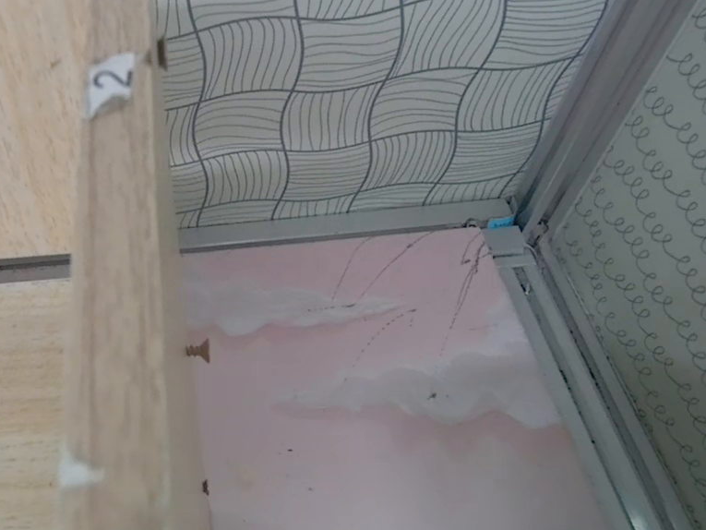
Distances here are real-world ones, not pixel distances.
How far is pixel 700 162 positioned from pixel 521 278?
14.6cm

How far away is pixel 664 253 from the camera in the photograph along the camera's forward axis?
519 mm

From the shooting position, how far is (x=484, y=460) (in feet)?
1.534

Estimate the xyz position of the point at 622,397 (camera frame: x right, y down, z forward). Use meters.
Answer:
(0.184, 0.092, 0.550)

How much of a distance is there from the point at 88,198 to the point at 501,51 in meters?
0.451

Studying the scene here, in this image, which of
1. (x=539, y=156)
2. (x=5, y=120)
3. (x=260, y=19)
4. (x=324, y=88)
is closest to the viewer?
(x=5, y=120)

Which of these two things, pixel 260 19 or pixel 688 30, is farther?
pixel 688 30

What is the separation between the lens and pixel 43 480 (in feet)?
0.515

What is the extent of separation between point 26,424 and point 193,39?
31.1 cm

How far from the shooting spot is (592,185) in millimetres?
582

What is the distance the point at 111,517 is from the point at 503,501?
0.420 meters

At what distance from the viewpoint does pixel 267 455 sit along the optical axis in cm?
43.3

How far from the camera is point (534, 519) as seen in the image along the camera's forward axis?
0.452 m

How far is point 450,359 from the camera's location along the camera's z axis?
509 millimetres

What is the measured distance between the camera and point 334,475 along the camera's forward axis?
0.437 metres

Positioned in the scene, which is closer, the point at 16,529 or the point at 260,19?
the point at 16,529

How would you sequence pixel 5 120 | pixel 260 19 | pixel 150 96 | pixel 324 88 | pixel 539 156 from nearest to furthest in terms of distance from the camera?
pixel 150 96, pixel 5 120, pixel 260 19, pixel 324 88, pixel 539 156

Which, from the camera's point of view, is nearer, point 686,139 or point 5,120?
point 5,120

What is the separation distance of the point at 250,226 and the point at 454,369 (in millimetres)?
194

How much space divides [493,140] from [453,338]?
156mm

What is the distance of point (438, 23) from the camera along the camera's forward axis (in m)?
0.462

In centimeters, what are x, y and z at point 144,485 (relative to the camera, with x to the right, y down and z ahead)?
(-2.4, 2.5, 7.0)

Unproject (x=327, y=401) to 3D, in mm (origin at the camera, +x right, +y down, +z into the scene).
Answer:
(-23, 92, 466)
